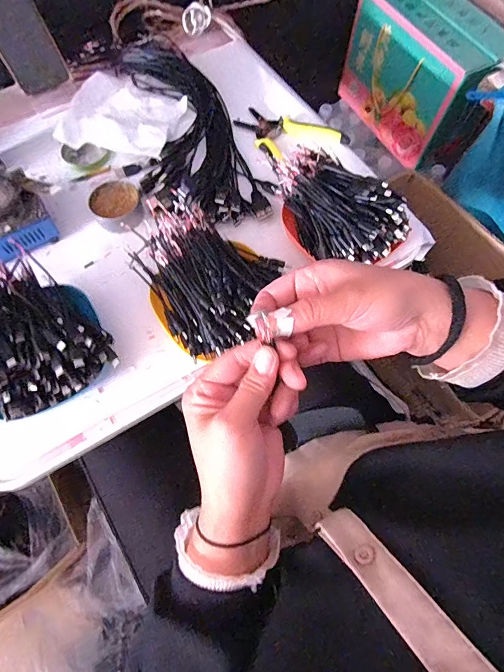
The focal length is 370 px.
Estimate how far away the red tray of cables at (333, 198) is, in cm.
44.1
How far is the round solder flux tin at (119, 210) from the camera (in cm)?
48.6
